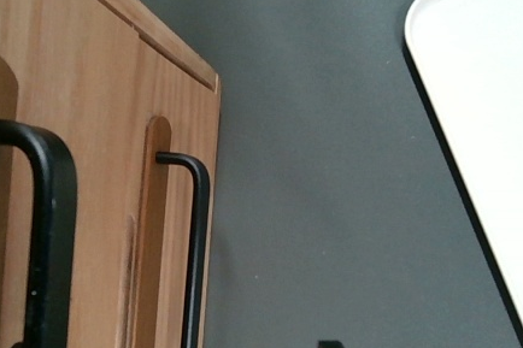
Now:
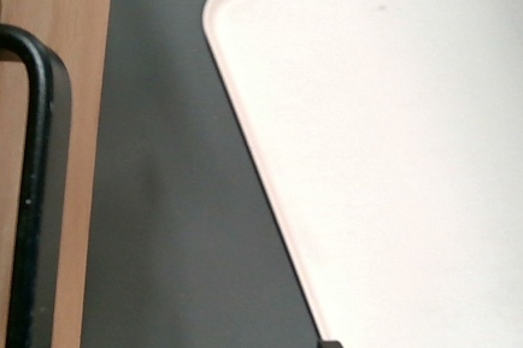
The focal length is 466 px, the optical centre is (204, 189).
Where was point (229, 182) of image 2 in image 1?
[429, 209]
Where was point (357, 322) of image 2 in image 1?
out of view
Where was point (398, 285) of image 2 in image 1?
out of view
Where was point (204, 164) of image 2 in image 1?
[399, 188]
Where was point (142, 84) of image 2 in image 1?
[328, 99]
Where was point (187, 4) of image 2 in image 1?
[381, 10]
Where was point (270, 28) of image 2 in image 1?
[484, 37]
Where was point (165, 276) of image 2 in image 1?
[352, 306]
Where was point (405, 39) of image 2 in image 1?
out of view
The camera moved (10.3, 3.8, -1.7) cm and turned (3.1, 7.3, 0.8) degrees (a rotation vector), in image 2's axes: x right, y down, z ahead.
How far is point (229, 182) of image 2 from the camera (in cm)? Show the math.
Match in image 1: (429, 209)
Lens distortion: small
With the camera's turn undone = (429, 209) rotated by (-3.1, -7.3, -0.8) degrees = (361, 230)
Shift in x = 361 - 229 = 132 px
Pixels from centre = 361 - 204 = 157 px
Depth = (focal length * move right - pixels from centre * move ahead) / shift = (466 * 10.3 - 157 * (-1.7)) / 132 = (4799.8 - (-266.9)) / 132 = 5066.7 / 132 = 38.4 cm
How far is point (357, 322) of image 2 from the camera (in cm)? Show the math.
Match in image 1: out of view, so can't triangulate
Depth by eye: about 35.3 cm
